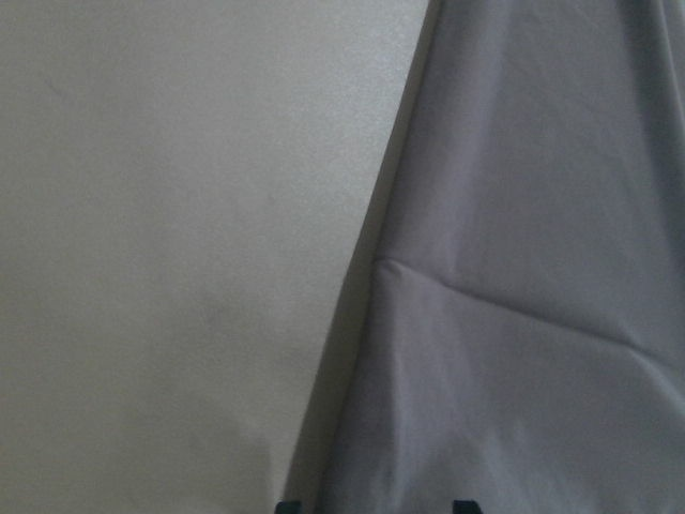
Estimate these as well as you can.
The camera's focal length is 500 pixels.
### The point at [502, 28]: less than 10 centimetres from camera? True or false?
False.

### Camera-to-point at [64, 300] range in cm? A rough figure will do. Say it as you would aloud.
Fourteen centimetres.

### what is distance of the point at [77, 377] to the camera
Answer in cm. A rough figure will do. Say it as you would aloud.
Fourteen centimetres.

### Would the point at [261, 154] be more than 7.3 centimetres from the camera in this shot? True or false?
True.

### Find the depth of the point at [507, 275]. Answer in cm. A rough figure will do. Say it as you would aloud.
Twenty-two centimetres.

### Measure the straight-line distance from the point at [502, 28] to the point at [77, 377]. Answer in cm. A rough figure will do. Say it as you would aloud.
Twenty-three centimetres.

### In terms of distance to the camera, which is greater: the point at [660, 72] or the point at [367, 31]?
The point at [660, 72].

